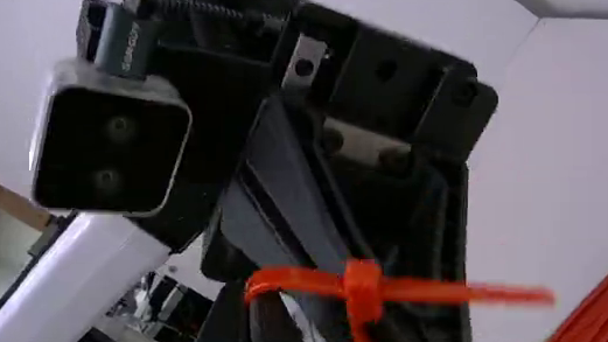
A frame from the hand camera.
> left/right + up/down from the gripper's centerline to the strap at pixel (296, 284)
0.9 cm to the right, 0.8 cm up
